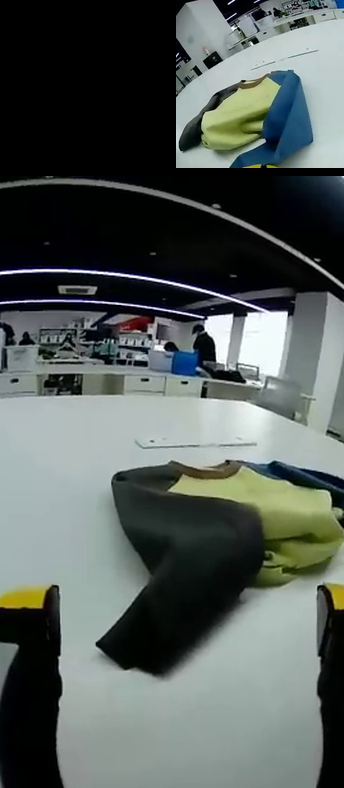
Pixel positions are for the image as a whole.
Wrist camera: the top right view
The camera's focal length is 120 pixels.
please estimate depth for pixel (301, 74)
About 311 millimeters

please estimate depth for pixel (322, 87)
About 231 millimeters

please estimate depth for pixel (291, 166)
About 133 millimeters

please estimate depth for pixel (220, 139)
About 197 millimeters

